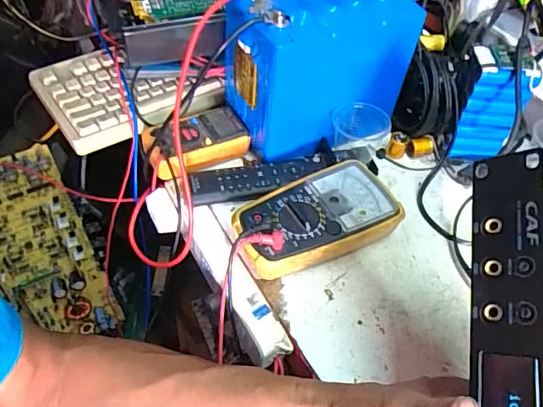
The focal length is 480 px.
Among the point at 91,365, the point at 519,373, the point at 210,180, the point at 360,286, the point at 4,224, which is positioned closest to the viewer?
the point at 519,373

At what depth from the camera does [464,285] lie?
18.95 inches

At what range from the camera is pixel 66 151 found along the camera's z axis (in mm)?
821

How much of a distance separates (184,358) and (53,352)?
110 mm

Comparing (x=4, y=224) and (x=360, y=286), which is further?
(x=4, y=224)

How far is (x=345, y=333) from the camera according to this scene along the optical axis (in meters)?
0.438

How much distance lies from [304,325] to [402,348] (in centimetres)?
9.0

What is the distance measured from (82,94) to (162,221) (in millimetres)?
193

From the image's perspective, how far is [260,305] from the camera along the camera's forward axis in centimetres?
45.0

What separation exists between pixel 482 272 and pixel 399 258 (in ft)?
0.657

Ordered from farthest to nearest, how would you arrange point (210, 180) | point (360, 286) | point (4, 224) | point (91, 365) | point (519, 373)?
point (4, 224), point (210, 180), point (360, 286), point (91, 365), point (519, 373)

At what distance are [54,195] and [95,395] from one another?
0.361m

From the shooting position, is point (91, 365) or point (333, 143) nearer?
point (91, 365)

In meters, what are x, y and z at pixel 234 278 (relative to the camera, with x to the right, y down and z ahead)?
(-0.035, 0.072, 0.462)

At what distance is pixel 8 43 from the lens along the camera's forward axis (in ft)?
2.288

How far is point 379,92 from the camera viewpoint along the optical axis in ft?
1.820

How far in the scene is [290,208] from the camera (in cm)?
47.7

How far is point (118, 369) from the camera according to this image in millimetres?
406

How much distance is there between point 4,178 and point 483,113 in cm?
59.5

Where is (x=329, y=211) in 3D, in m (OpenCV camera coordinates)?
(0.057, 0.008, 0.474)

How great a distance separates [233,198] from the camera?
1.692ft

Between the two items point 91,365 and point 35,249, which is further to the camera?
point 35,249

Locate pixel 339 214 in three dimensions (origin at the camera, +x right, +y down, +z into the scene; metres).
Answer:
(0.066, 0.010, 0.473)
